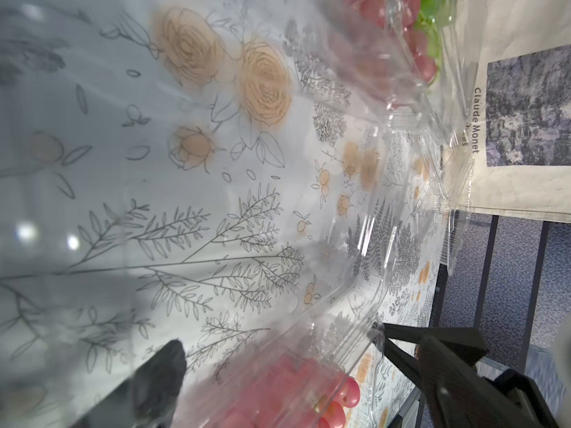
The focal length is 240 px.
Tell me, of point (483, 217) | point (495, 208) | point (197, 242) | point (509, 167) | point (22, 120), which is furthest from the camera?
point (483, 217)

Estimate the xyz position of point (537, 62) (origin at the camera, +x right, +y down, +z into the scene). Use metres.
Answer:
(0.341, -0.192, 0.304)

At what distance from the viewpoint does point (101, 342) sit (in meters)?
0.098

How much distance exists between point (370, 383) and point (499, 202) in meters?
0.389

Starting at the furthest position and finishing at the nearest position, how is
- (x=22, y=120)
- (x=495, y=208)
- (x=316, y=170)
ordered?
1. (x=495, y=208)
2. (x=316, y=170)
3. (x=22, y=120)

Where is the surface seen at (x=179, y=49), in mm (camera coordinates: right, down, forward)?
(-44, -64, 102)

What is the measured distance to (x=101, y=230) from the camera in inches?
3.64

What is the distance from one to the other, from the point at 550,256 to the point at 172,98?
0.771 metres

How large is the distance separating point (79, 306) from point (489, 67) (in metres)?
0.521

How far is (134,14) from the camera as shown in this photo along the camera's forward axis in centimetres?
9.0

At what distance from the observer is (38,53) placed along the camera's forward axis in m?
0.076

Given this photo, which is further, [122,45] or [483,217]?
[483,217]

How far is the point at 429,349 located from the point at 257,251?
0.321 ft

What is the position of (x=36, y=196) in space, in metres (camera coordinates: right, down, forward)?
(-0.078, -0.005, 0.080)

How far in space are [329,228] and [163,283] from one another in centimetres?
13.2

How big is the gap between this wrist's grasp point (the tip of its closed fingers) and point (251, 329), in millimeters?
67

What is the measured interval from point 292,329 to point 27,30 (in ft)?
0.623

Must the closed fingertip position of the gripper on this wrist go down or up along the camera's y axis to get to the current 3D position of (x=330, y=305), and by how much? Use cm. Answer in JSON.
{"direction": "down", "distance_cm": 3.0}

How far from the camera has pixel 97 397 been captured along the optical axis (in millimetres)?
99

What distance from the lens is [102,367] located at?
0.325 ft

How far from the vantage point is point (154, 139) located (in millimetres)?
101

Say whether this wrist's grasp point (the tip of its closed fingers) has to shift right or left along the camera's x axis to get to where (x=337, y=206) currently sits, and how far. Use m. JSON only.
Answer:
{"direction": "right", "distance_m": 0.040}

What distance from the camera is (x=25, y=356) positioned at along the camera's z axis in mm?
83

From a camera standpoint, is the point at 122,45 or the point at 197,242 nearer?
the point at 122,45

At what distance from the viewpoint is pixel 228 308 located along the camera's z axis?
0.457 ft

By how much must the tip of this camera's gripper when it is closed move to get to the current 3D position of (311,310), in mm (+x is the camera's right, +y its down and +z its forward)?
(16, 26, 105)

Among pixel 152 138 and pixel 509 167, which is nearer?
pixel 152 138
